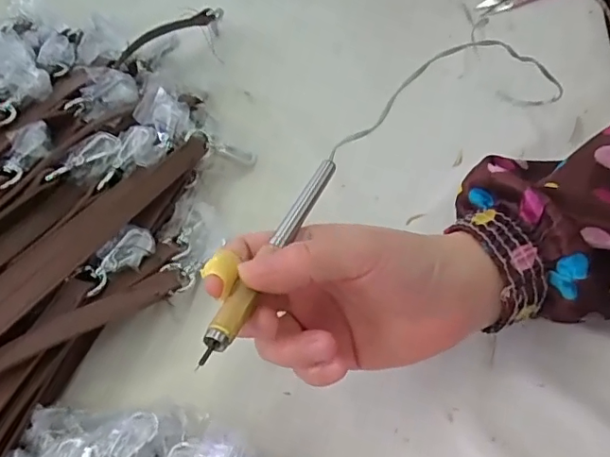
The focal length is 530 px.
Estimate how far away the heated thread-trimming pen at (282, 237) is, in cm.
24.8
